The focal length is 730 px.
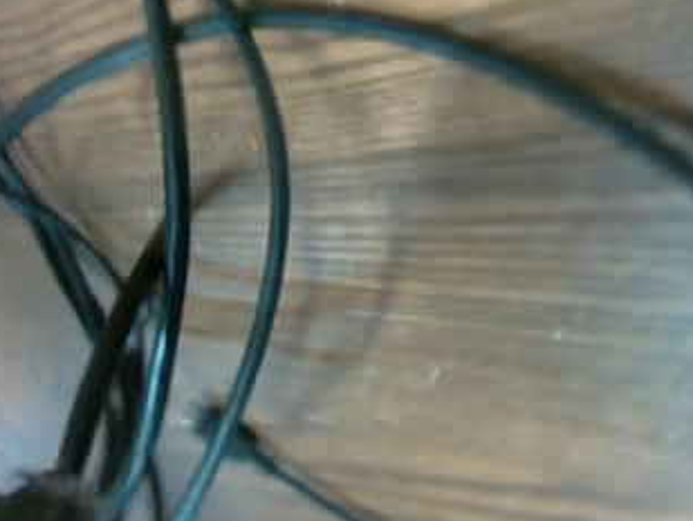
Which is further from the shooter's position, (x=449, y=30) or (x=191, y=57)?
(x=191, y=57)

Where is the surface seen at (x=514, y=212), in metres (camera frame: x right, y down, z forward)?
(0.031, -0.009, 0.132)

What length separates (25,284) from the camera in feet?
1.089

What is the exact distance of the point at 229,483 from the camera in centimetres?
32.3

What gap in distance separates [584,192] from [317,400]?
0.128m

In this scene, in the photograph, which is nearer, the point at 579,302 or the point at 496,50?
the point at 496,50

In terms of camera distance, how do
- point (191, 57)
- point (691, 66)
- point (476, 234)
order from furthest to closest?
point (191, 57) → point (476, 234) → point (691, 66)

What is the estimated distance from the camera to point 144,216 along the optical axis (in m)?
0.224

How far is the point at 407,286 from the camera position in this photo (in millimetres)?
165

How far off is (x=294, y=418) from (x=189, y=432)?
87 millimetres

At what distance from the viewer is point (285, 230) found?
0.176m

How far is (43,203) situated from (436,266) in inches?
6.58

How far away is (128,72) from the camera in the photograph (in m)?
0.184

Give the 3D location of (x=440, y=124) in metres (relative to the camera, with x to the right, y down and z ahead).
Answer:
(0.017, -0.025, 0.131)

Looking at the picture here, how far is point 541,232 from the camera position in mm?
131

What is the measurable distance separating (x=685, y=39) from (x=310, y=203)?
9.3 centimetres

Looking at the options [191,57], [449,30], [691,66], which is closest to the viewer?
[691,66]

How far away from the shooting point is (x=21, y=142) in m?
0.248

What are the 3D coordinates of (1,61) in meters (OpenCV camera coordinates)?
(-0.101, -0.059, 0.222)

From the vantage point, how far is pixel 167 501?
403 mm

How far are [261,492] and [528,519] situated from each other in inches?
5.70

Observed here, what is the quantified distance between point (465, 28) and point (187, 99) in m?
0.082

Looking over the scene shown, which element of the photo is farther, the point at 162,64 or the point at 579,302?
the point at 162,64
